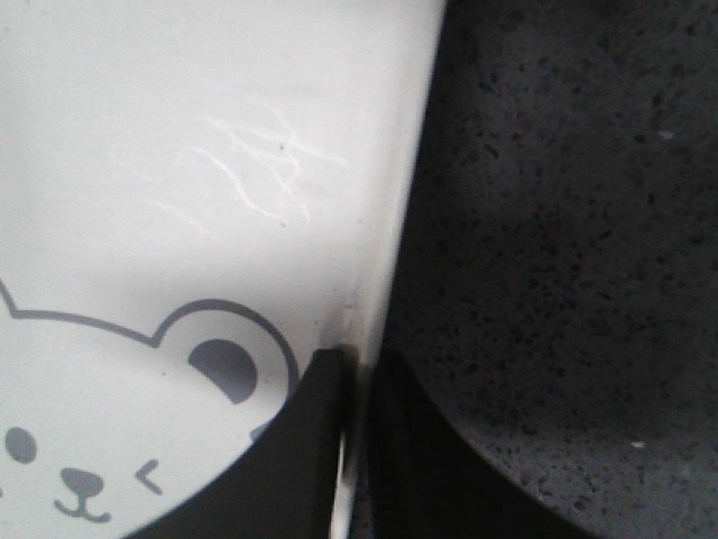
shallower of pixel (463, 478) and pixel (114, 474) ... pixel (463, 478)
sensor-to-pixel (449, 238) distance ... 12.9 centimeters
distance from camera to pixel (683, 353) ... 12.9 centimeters
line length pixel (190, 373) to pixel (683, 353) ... 11.8 centimeters
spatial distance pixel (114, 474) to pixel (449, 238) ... 10.8 centimeters
